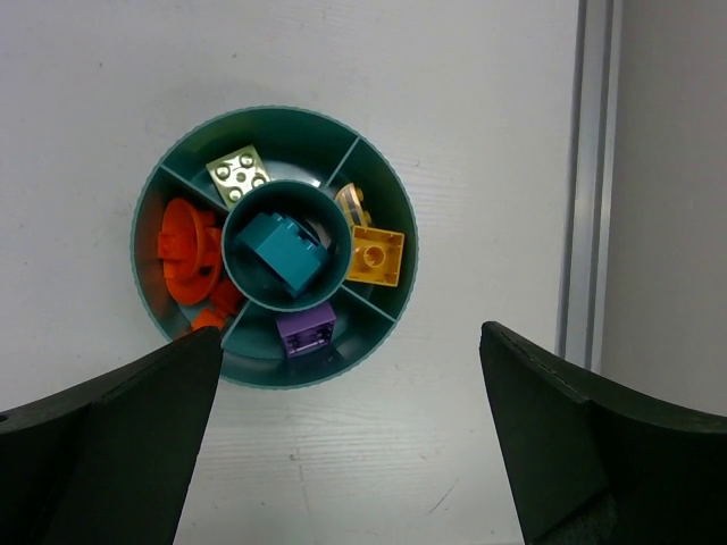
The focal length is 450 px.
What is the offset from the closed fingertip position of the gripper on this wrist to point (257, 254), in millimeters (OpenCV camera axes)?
(-48, -30, 73)

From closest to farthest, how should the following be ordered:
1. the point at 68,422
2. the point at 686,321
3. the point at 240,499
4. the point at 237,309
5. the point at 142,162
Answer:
1. the point at 68,422
2. the point at 237,309
3. the point at 142,162
4. the point at 240,499
5. the point at 686,321

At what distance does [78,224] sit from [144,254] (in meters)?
0.096

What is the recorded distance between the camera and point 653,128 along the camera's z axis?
399 mm

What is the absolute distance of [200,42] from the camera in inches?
12.23

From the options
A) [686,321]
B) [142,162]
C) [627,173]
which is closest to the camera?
[142,162]

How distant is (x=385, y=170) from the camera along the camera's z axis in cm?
25.3

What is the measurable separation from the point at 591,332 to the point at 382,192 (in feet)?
0.895

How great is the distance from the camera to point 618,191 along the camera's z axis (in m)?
0.426

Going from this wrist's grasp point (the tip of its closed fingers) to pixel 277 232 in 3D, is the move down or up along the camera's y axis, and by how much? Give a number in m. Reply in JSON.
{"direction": "up", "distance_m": 0.040}

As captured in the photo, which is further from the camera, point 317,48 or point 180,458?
point 317,48

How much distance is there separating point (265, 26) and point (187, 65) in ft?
0.205

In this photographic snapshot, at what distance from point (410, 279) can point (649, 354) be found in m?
0.271

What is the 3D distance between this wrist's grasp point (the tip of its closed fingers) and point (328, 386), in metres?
0.200

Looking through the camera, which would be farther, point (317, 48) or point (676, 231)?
point (676, 231)

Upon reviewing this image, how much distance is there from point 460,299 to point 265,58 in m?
0.235

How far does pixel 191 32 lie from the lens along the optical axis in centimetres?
30.9

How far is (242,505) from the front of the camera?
0.323 m

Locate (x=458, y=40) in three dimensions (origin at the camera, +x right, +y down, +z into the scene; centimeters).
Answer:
(7.5, -19.1, 36.2)

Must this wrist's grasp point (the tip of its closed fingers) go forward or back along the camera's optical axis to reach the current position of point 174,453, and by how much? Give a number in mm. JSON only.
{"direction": "back", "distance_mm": 38}

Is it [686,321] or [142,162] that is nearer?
[142,162]

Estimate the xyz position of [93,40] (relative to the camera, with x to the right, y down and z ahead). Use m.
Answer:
(-0.180, -0.156, 0.293)

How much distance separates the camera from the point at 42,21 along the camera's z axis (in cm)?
28.6

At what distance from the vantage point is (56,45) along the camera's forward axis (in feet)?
0.944

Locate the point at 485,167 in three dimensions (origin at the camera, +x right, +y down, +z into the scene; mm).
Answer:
(99, -89, 370)

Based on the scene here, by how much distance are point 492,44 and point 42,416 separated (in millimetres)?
399

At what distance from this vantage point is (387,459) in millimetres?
350
